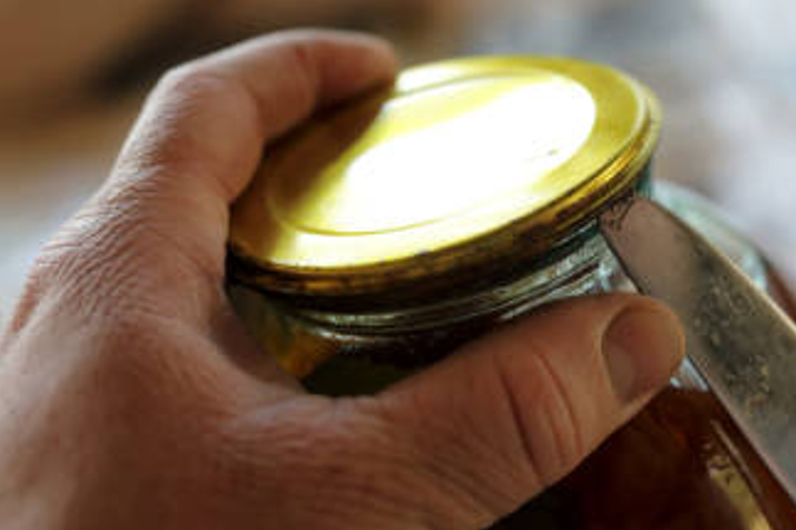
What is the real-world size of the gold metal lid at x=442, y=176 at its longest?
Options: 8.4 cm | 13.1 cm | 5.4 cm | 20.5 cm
8.4 cm
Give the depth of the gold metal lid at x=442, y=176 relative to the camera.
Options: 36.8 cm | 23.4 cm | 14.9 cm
36.8 cm
